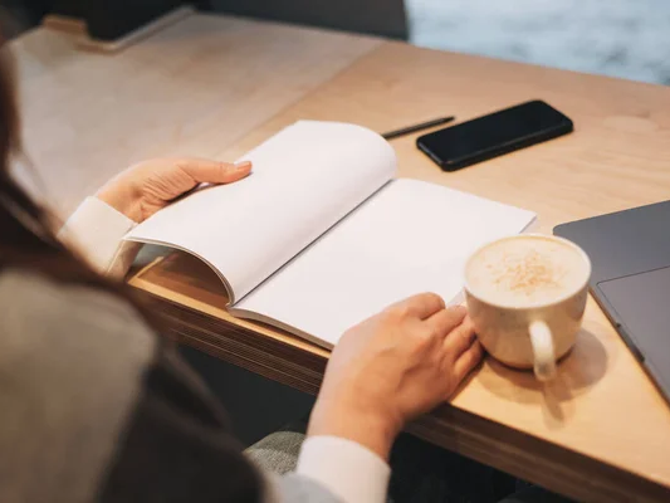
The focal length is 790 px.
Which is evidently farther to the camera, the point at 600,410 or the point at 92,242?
the point at 92,242

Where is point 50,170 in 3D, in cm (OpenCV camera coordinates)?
(-46, -13, 126)

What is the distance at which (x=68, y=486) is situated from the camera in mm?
427

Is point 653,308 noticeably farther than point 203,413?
Yes

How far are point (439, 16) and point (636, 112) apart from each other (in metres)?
0.56

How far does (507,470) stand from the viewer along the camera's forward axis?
69cm

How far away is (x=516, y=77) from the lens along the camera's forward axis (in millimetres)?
1176

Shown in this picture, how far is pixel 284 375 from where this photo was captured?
0.81 meters

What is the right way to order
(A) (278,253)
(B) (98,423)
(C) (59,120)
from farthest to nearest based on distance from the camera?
(C) (59,120) → (A) (278,253) → (B) (98,423)

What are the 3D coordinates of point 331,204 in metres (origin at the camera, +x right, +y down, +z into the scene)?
(0.00, -0.05, 0.89)

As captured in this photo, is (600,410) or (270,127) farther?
(270,127)

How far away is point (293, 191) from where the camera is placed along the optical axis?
34.9 inches

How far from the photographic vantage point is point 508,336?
66 cm

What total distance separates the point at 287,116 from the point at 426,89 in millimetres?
216

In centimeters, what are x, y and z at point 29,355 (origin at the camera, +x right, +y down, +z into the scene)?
(-16, 6, 42)

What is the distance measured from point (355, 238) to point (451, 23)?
2.47ft

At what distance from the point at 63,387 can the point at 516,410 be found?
0.38 m

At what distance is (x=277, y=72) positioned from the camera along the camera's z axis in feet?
4.54

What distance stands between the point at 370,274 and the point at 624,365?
0.86ft

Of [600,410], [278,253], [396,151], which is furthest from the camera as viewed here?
[396,151]

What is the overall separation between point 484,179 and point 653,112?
254 mm

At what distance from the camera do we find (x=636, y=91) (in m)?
1.07

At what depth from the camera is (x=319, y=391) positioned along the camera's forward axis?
28.5 inches
